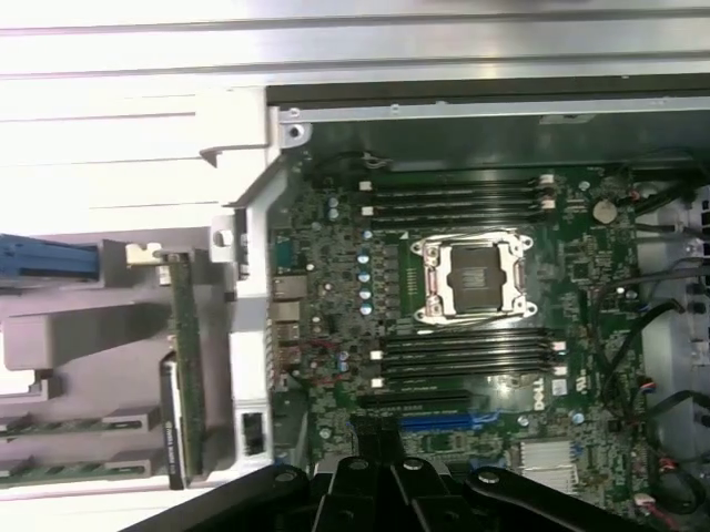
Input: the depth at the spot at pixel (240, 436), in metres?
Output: 0.209 m
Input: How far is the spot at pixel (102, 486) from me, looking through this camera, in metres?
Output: 0.371 m
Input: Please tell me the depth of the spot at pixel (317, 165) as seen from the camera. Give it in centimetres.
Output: 31.7 cm
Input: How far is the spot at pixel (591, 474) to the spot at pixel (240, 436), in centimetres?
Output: 31.2 cm
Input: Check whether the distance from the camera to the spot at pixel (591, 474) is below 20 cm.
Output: No
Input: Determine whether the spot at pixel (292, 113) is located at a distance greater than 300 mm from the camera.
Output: No
